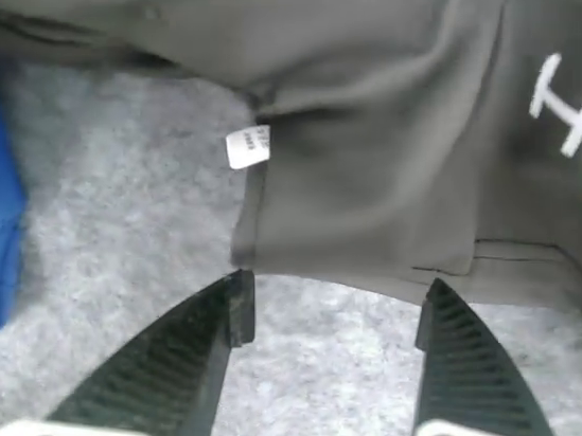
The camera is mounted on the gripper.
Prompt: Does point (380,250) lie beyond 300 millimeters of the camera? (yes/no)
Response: no

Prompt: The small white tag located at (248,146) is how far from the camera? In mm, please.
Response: 149

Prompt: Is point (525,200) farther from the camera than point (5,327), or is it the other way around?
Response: point (5,327)

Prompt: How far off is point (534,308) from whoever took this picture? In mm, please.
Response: 171

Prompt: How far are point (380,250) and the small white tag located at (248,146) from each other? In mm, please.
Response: 54

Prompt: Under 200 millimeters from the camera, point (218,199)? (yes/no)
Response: yes

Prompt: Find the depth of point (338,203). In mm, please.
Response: 147

